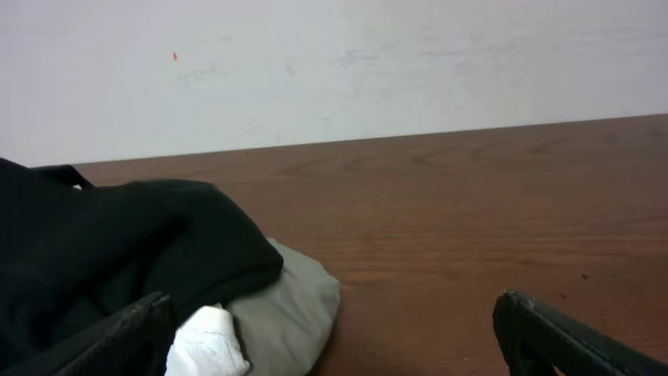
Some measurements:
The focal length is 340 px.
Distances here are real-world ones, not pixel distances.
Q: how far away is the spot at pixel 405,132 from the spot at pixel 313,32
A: approx. 23.4 cm
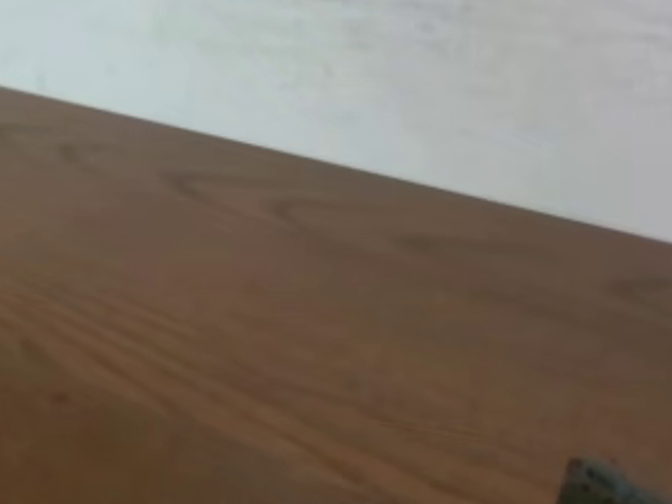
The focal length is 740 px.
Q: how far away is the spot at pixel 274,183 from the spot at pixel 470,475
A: approx. 32.0 cm
